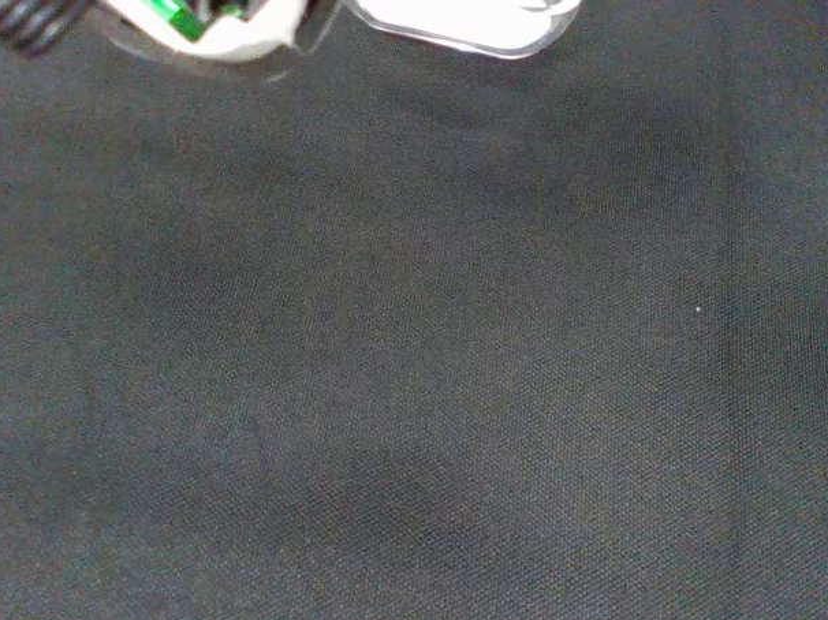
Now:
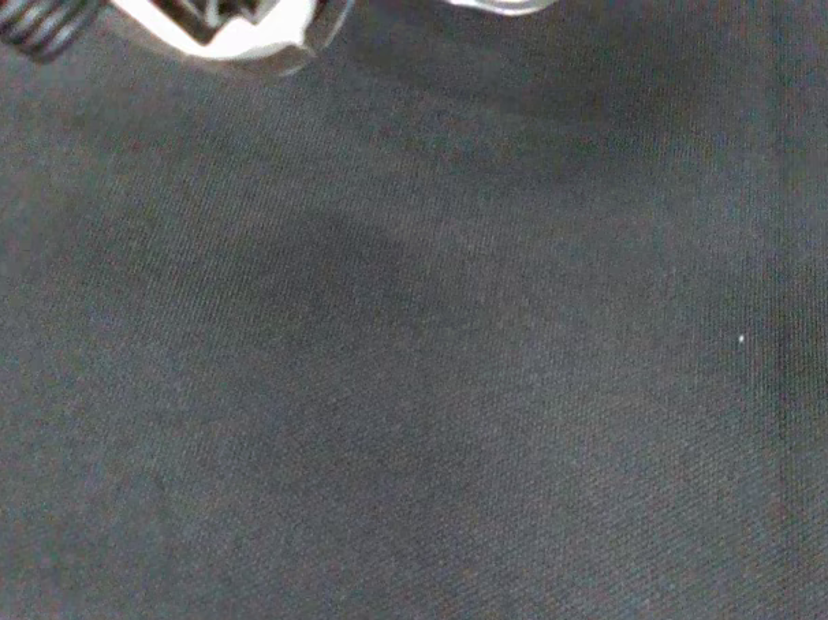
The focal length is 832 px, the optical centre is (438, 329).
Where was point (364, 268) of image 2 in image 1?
[401, 261]
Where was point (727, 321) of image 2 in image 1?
[688, 298]
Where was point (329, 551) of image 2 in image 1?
[384, 471]
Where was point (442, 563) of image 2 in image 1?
[469, 479]
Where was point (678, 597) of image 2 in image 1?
[650, 502]
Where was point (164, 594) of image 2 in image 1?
[263, 503]
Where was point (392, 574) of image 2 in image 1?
[432, 487]
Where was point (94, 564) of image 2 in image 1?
[210, 483]
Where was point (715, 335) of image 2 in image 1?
[677, 307]
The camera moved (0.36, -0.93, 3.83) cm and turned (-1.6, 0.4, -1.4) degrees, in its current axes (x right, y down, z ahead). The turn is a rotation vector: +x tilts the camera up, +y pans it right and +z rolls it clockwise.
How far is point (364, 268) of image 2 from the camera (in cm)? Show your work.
In image 1: (401, 261)
Lens distortion: small
Corrected for the turn = (401, 261) rotated by (1.6, -0.4, 1.4) degrees = (397, 237)
Parallax in x = 397 − 364 = 33 px
Pixels from centre = 397 − 438 = -41 px
Depth = (focal length × move right − pixels from centre × move ahead) / parallax = (832 × 0.36 − (-41) × 3.83) / 33 = (299.52 − (-157.03)) / 33 = 456.55 / 33 = 13.8 cm
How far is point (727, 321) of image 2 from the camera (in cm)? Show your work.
In image 1: (688, 298)
Lens distortion: small
Corrected for the turn = (688, 298) rotated by (1.6, -0.4, 1.4) degrees = (683, 281)
Parallax in x = 683 − 727 = -44 px
Pixels from centre = 683 − 438 = 245 px
Depth = (focal length × move right − pixels from centre × move ahead) / parallax = (832 × 0.36 − 245 × 3.83) / (-44) = (299.52 − 938.35) / (-44) = -638.83 / (-44) = 14.5 cm
